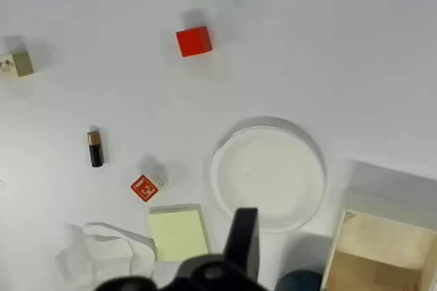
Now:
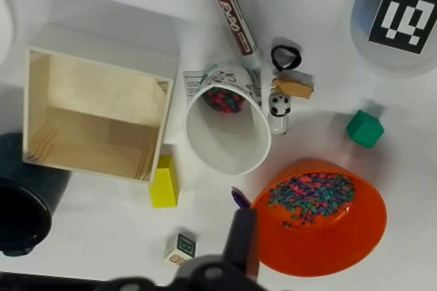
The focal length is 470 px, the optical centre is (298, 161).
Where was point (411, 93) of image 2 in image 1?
out of view
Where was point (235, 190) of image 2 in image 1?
out of view
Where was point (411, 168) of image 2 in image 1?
out of view
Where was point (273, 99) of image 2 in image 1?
out of view
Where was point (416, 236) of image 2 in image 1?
out of view
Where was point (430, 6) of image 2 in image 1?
out of view
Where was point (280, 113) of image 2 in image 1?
out of view
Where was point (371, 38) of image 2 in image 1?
out of view
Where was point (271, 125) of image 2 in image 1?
out of view
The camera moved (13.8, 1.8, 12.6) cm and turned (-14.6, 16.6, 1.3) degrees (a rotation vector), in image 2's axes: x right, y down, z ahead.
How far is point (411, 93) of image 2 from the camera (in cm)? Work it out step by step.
Same point in image 1: out of view, so can't triangulate
Depth by eye: about 56.7 cm
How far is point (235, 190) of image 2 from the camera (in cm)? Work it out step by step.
Same point in image 1: out of view, so can't triangulate
Depth by eye: about 62.7 cm
